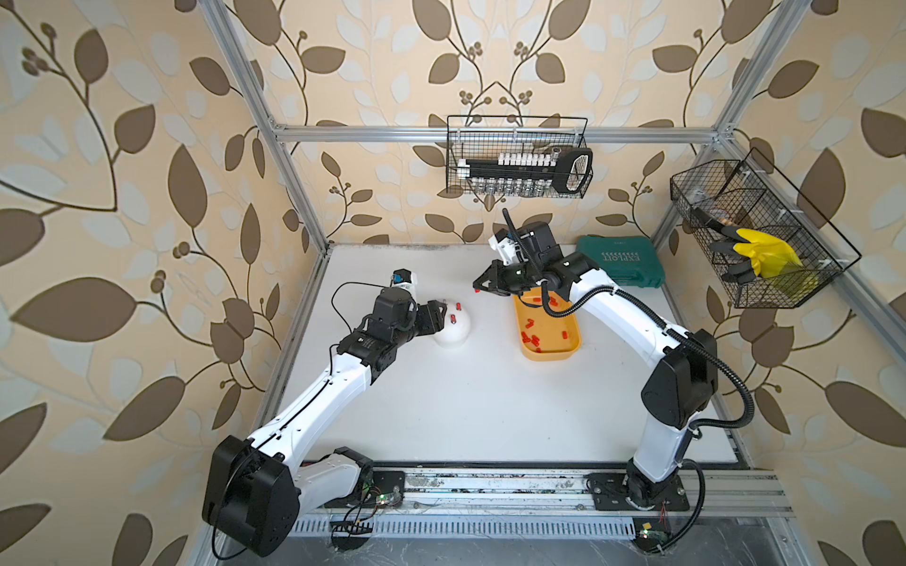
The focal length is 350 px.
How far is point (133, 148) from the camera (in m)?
0.577
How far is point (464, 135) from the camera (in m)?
0.925
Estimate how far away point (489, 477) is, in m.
0.774
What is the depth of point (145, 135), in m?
0.597
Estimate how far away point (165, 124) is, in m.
0.631
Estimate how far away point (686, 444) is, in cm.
55.5
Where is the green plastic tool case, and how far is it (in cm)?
(629, 260), 111.9 cm
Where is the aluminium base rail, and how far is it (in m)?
(432, 503), 0.736 m
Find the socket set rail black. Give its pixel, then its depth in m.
(568, 170), 0.855 m
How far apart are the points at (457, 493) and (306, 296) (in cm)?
76.6
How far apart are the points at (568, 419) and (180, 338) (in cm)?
86.0
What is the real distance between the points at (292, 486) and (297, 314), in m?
0.775
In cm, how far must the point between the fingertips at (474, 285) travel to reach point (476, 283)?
1.4
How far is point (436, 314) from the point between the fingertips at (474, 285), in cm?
13.2
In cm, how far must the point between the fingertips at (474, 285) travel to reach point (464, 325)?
15.2
